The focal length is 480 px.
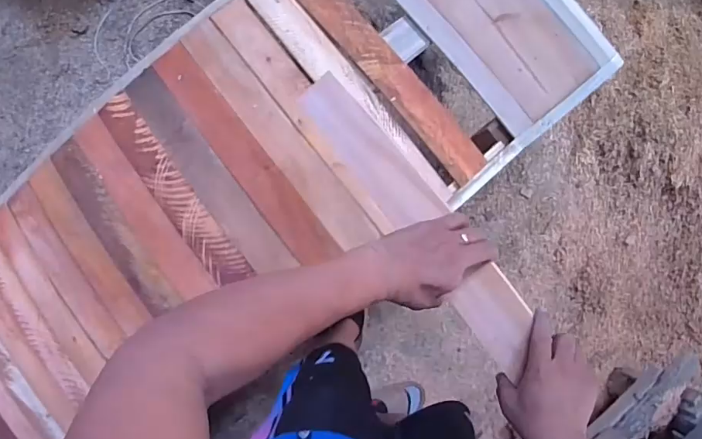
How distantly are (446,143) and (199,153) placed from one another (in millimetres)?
453

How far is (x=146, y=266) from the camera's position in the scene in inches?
32.69

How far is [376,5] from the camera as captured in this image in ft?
4.160

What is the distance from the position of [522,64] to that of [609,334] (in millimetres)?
858

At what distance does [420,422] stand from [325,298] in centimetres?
50.6

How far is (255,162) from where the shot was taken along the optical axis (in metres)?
0.842

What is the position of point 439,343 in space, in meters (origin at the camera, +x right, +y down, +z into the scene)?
(0.248, 0.347, 1.290)

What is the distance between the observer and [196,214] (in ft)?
2.747

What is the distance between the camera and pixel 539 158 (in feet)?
4.202

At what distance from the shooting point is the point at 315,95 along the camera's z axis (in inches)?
27.57

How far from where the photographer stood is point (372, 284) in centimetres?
45.8

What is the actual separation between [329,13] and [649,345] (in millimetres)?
1226

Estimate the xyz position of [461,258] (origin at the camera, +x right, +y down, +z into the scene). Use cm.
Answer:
(11.8, 4.3, 49.9)

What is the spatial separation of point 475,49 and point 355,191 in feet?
1.154

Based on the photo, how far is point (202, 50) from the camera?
2.739 ft

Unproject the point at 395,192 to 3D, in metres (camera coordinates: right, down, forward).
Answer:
(0.057, -0.034, 0.613)

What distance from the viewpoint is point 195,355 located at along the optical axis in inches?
12.51

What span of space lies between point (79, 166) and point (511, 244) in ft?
3.599
